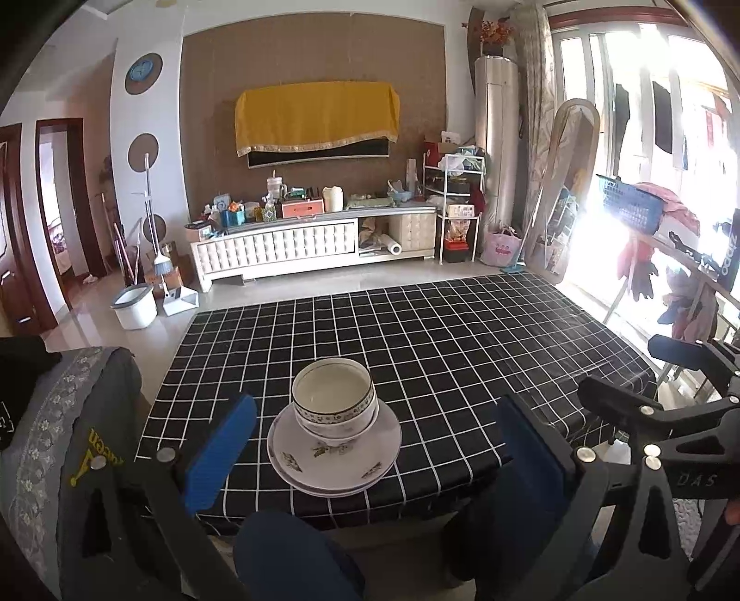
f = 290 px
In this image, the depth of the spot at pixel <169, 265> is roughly 5.0 ft.
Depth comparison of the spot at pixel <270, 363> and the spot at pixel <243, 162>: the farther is the spot at pixel <243, 162>.
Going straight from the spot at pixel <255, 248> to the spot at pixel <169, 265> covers 2.1 ft.
